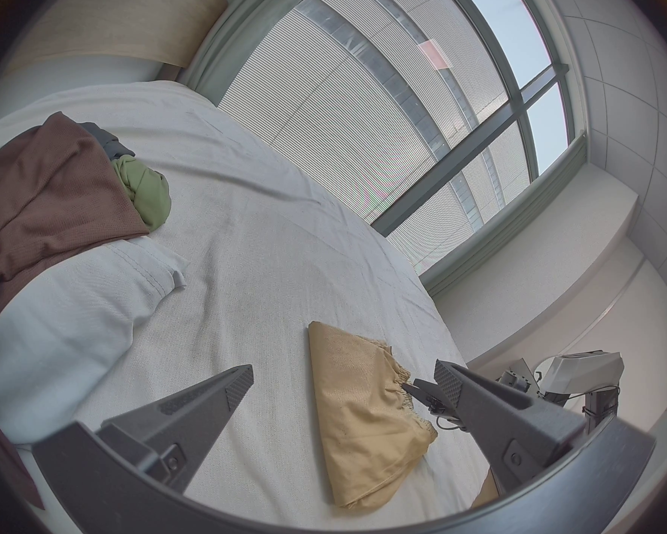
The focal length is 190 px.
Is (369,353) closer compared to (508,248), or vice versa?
(369,353)

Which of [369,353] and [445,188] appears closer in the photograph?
[369,353]

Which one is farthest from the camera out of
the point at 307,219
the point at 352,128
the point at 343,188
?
the point at 343,188

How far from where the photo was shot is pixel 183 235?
240mm

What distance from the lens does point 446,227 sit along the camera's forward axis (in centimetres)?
153.1

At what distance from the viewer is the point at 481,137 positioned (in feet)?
3.38

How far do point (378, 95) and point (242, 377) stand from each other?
1354mm

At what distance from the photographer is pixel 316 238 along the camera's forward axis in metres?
0.54

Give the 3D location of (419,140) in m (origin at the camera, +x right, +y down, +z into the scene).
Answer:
(0.570, -0.853, 1.099)

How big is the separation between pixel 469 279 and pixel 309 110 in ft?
6.68

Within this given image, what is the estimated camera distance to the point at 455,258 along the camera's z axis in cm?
162.0

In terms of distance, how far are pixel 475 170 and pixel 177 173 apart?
5.867 feet

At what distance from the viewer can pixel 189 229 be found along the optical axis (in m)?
0.25

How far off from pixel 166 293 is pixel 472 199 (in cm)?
192.1

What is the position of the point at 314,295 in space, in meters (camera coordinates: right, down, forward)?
(-0.036, 0.055, 0.375)

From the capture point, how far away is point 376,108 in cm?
93.6

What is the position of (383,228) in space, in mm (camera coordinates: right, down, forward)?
(378, -296, 1436)

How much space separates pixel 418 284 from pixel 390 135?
0.99m

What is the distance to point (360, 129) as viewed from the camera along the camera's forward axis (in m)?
1.01

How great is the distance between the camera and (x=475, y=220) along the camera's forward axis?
5.028 feet

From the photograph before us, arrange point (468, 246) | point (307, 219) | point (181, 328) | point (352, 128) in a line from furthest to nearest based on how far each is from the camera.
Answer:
1. point (468, 246)
2. point (352, 128)
3. point (307, 219)
4. point (181, 328)

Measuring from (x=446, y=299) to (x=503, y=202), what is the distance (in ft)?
3.79

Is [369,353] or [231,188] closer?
[369,353]
